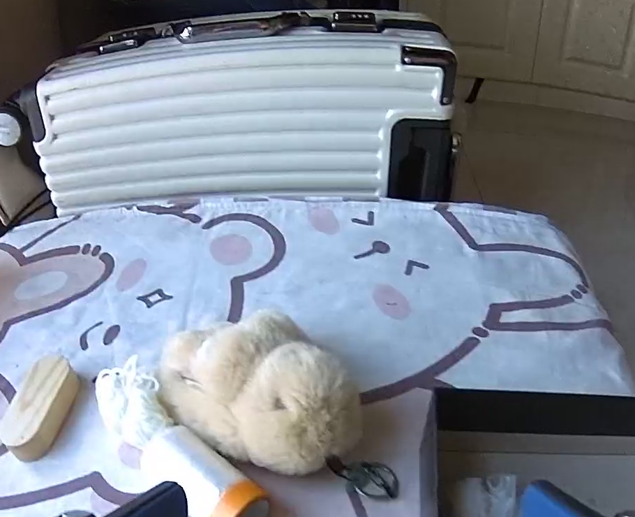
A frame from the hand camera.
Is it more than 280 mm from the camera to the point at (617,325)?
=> yes
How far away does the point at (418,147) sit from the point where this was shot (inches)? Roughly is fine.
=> The z-distance from the camera to the point at (418,147) is 22 in.
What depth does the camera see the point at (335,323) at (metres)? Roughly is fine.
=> The point at (335,323) is at a depth of 0.44 m.
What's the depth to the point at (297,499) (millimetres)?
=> Seen from the camera, the point at (297,499) lies at a depth of 311 mm.
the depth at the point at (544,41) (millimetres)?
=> Looking through the camera, the point at (544,41) is about 1205 mm away.
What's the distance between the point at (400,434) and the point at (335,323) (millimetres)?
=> The actual distance between the point at (400,434) and the point at (335,323) is close to 121 mm.
